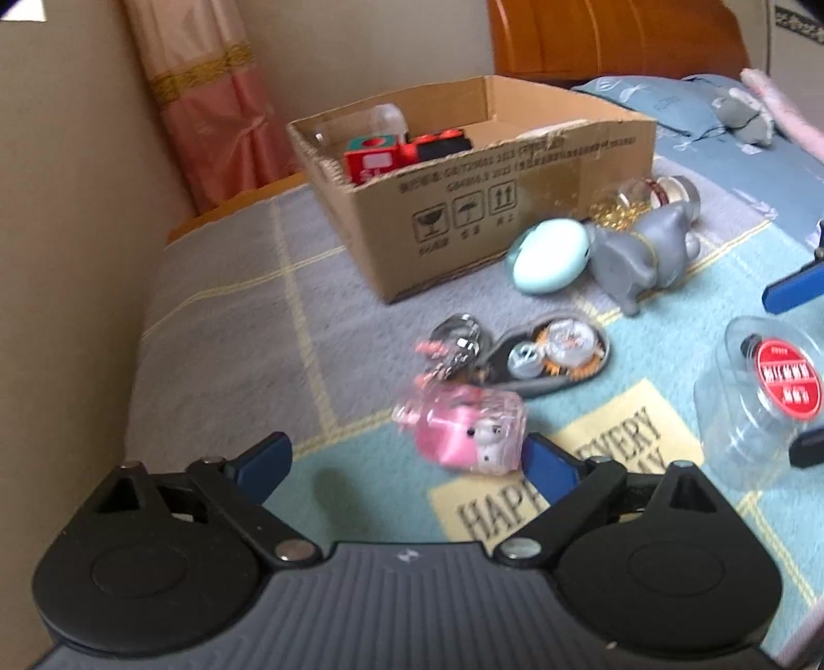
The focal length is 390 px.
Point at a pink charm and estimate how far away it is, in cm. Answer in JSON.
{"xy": [464, 438], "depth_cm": 13.6}
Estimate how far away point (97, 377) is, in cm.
24.9
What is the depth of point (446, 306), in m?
0.219
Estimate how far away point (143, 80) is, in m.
0.485
